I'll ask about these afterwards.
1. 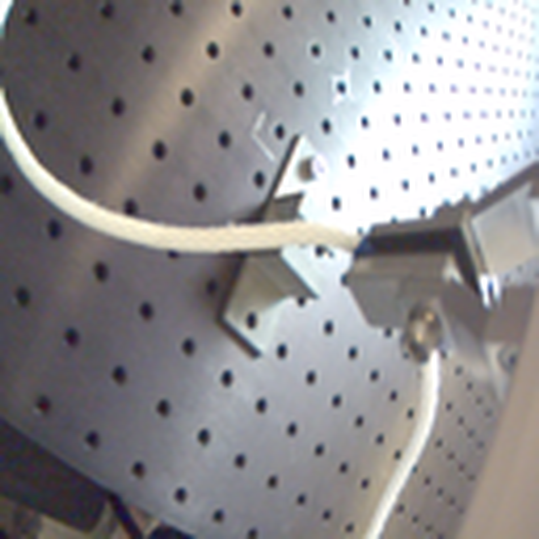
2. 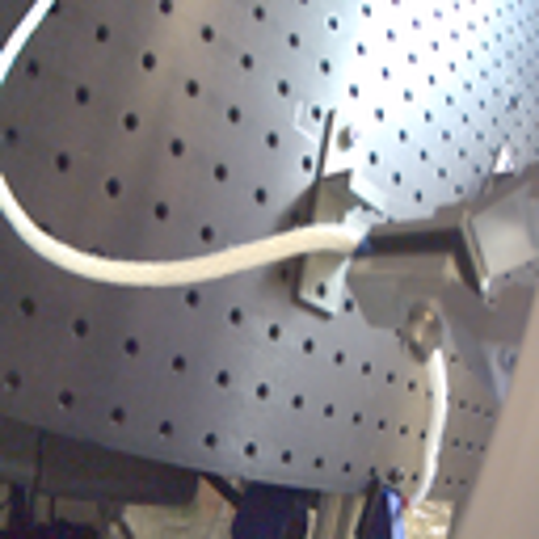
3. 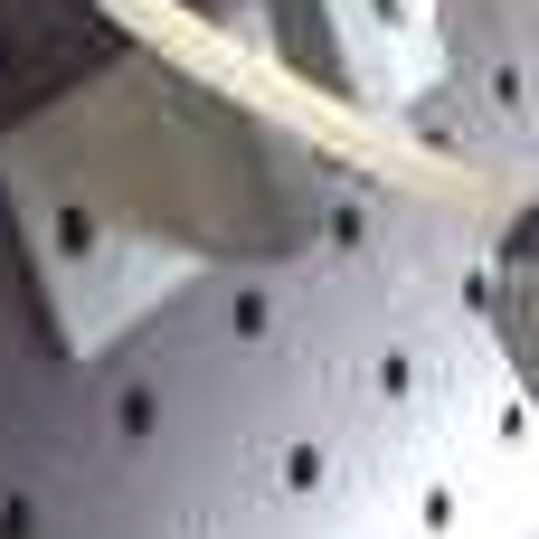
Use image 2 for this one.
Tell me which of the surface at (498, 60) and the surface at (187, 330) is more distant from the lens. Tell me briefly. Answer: It's the surface at (498, 60).
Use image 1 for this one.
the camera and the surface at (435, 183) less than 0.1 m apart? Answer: Nope.
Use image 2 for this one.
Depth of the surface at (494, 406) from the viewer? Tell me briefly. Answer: Its depth is about 0.370 m.
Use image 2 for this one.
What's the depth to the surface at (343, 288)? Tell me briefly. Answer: About 0.263 m.
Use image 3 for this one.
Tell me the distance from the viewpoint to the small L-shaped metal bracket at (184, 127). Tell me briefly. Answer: It's about 0.154 m away.
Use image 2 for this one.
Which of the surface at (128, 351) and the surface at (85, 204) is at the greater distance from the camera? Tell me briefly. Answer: That's the surface at (128, 351).
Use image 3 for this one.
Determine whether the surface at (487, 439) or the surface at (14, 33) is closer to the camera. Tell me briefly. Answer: The surface at (14, 33) is closer.
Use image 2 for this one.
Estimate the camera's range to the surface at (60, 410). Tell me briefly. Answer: That's 0.173 m.
